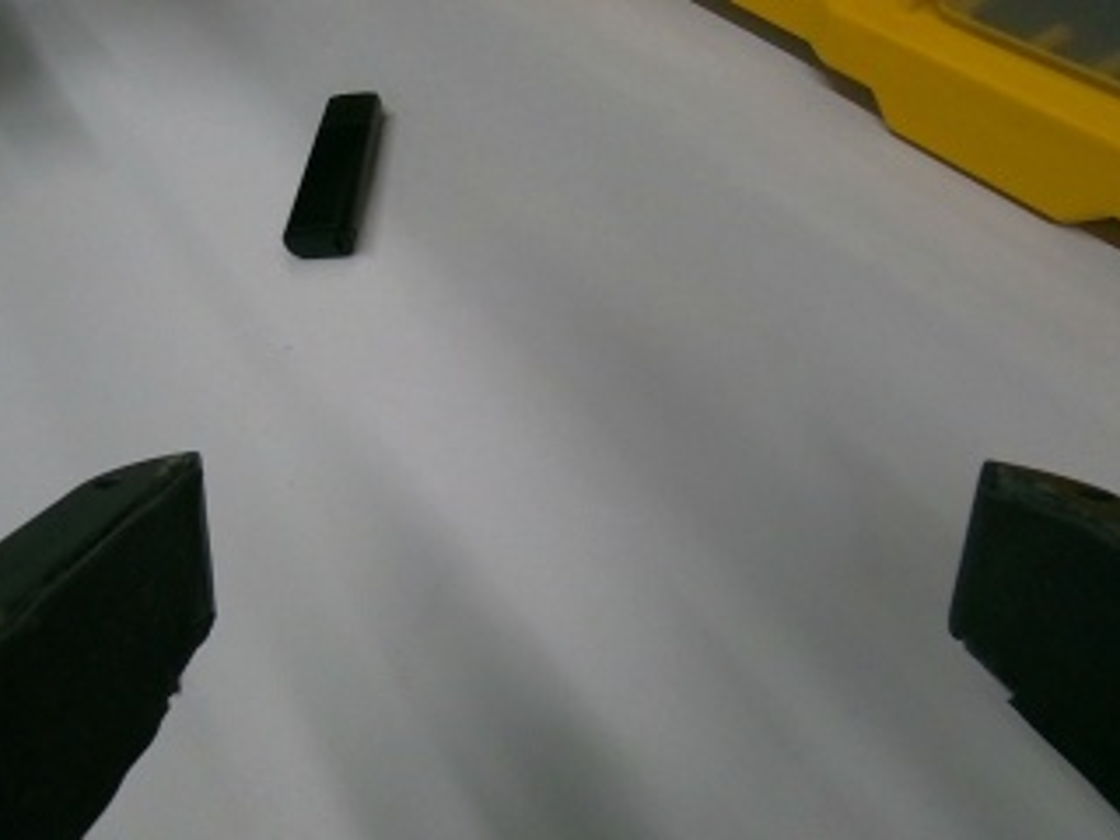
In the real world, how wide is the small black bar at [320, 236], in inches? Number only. 0.7
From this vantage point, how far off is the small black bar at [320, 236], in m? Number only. 0.196
